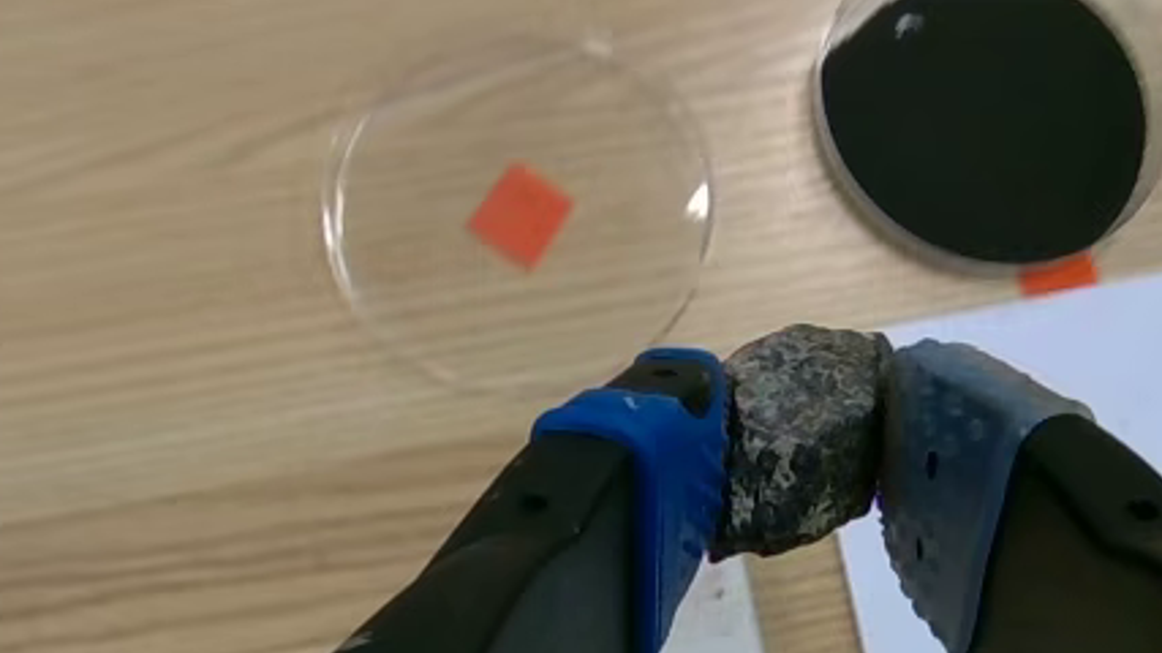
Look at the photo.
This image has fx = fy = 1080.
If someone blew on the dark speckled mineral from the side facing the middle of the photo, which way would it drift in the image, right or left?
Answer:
right
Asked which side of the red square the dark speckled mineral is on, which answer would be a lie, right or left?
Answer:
left
